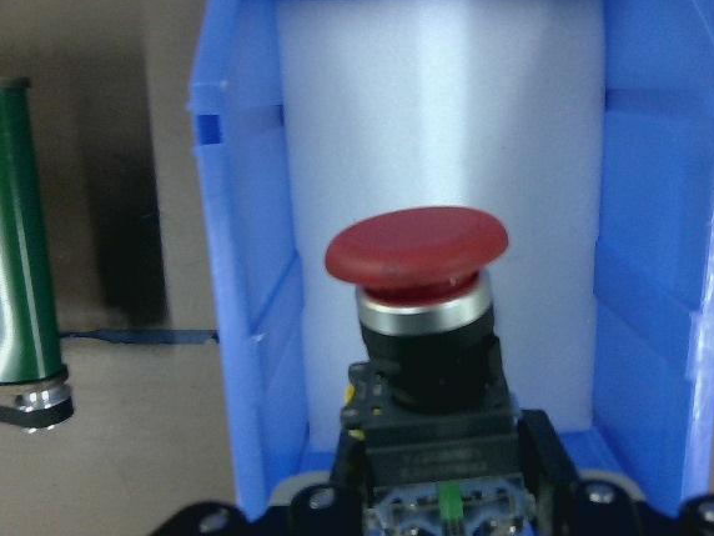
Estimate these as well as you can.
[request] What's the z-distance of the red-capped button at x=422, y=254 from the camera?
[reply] It's about 13 centimetres away.
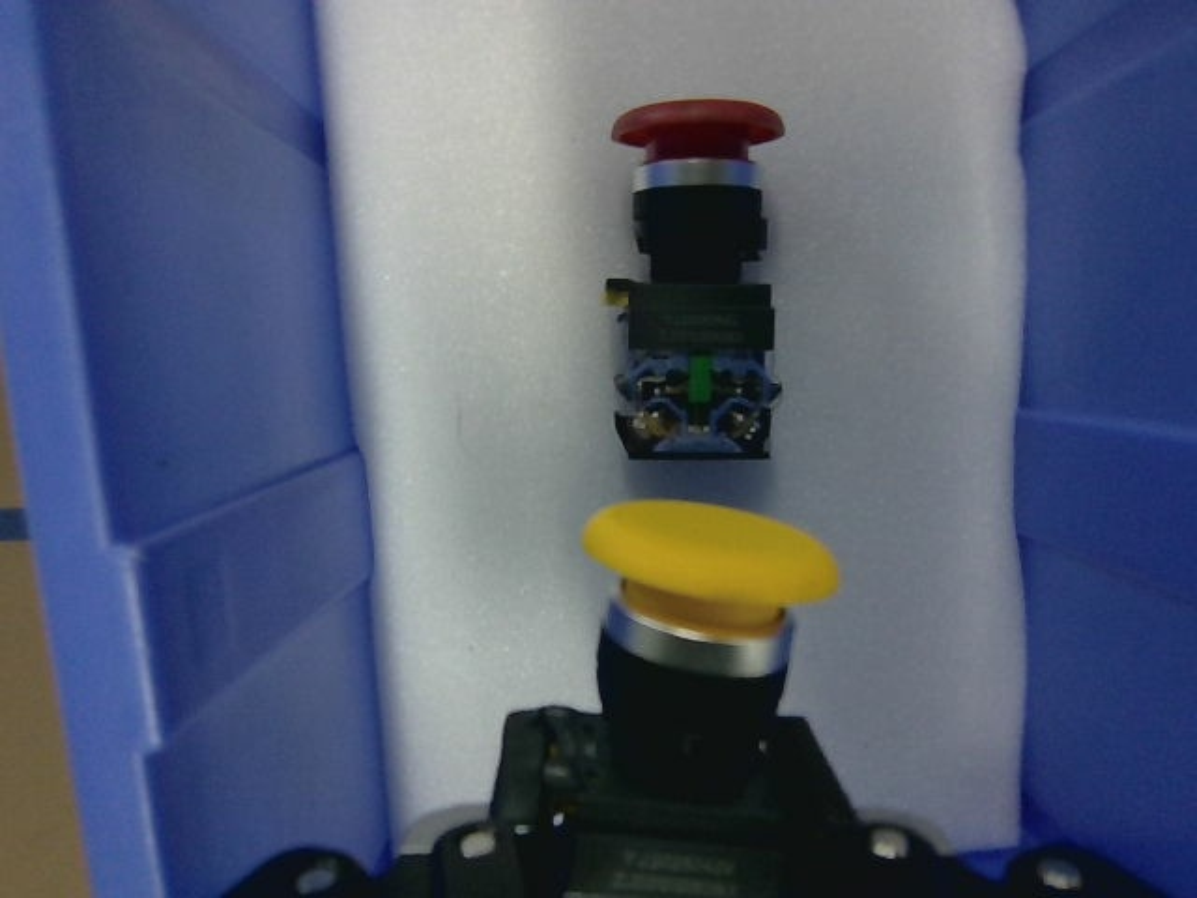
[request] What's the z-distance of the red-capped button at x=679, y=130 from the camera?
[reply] It's about 19 centimetres away.
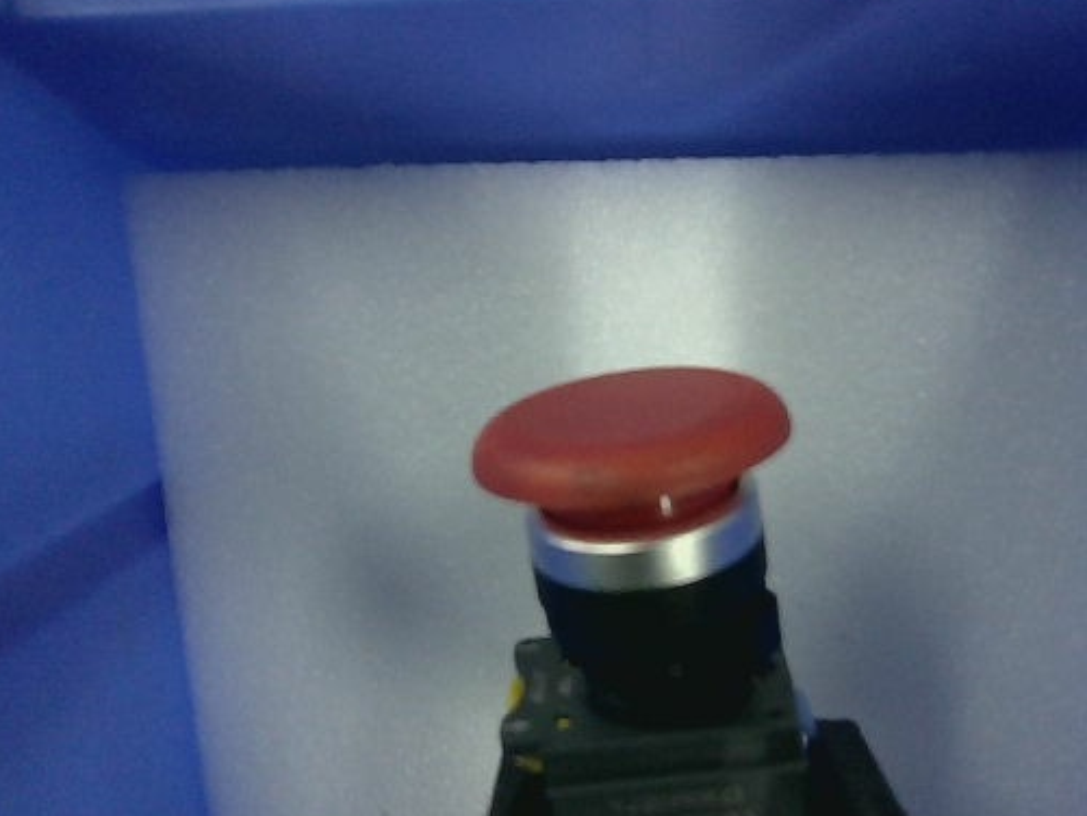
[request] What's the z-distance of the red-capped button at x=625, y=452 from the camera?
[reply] It's about 12 centimetres away.
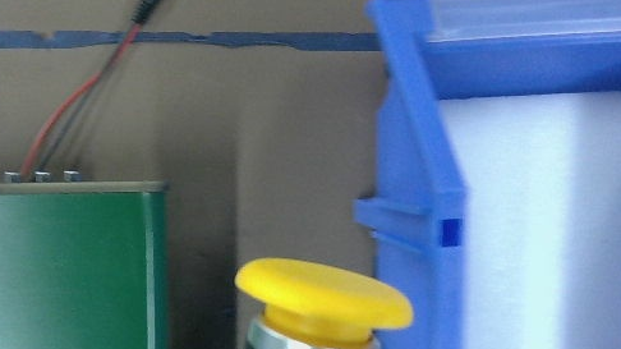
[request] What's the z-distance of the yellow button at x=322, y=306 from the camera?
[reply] It's about 13 centimetres away.
